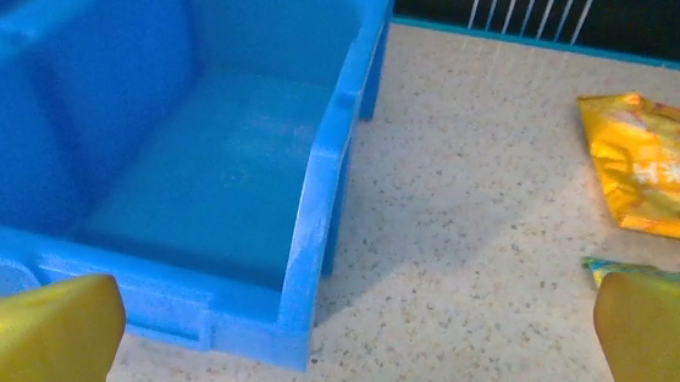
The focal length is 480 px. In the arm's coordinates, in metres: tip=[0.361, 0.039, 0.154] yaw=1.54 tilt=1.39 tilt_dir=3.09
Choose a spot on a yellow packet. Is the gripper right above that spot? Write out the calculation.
Yellow packet: pixel (664, 159)
Going straight down, the gripper lands: below the image
Offset right in the image ≈ 0.222 m
Offset up in the image ≈ 0.188 m
Image right, in the arm's axes = (cos(yaw), sin(yaw)) = (cos(1.54), sin(1.54)) = (0.031, 1.000)
Image up, in the arm's axes = (-sin(yaw), cos(yaw)) = (-1.000, 0.031)
Move = offset right * image right + offset up * image up = 0.222 * (0.031, 1.000) + 0.188 * (-1.000, 0.031) = (-0.181, 0.228) m
Target = tip + move = (0.361, 0.039) + (-0.181, 0.228) = (0.180, 0.267) m
Length of the move = sqrt((-0.181)^2 + 0.228^2) = 0.291 m
Lined up (within 0.02 m)? 0.291 >= 0.02, so no
